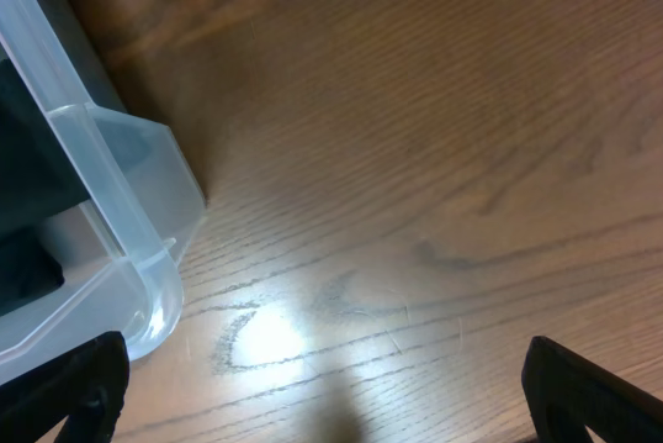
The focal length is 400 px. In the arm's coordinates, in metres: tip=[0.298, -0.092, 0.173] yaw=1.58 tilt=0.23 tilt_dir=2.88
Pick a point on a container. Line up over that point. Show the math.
Container: pixel (136, 201)
Where the gripper would land: (310, 216)
Offset right in the picture ~ -0.064 m
Offset up in the picture ~ 0.032 m
Picture right, in the arm's axes = (cos(yaw), sin(yaw)) = (cos(1.58), sin(1.58)) = (-0.009, 1.000)
Picture up, in the arm's axes = (-sin(yaw), cos(yaw)) = (-1.000, -0.009)
Move = offset right * picture right + offset up * picture up = -0.064 * (-0.009, 1.000) + 0.032 * (-1.000, -0.009) = (-0.031, -0.064) m
Goal = tip + move = (0.298, -0.092) + (-0.031, -0.064) = (0.267, -0.156) m
Distance to move = sqrt((-0.031)**2 + (-0.064)**2) = 0.071 m
Lined up already (within 0.02 m)? 0.071 >= 0.02, so no
